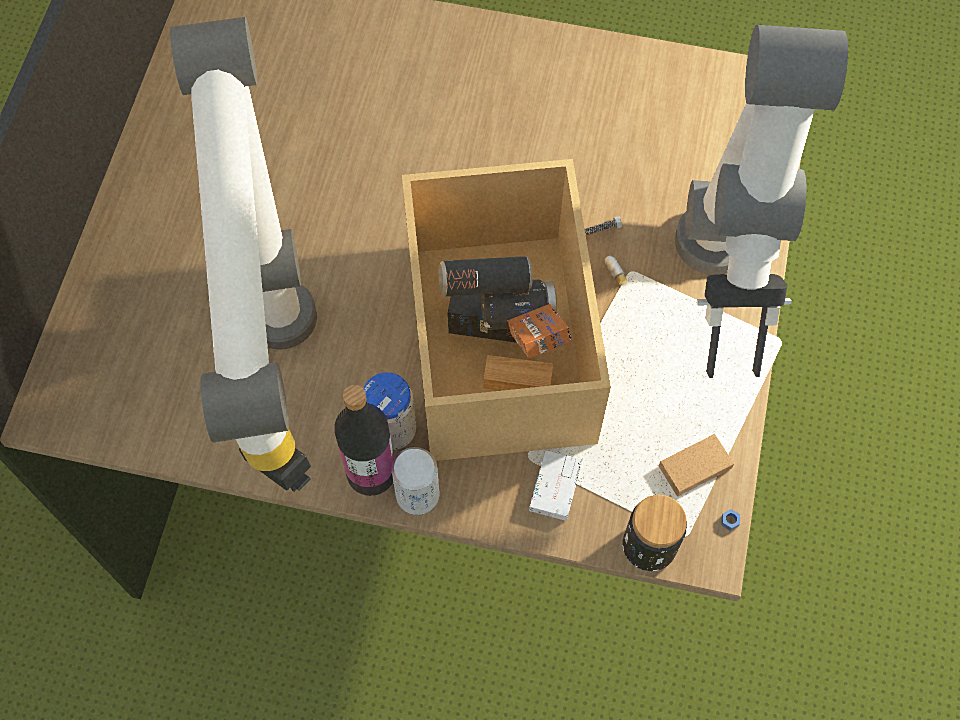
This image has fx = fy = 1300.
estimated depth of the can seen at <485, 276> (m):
1.92
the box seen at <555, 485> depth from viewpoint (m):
1.97
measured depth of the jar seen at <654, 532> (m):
1.83
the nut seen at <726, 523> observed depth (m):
1.96
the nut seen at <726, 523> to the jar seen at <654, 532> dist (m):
0.18
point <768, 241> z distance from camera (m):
1.70
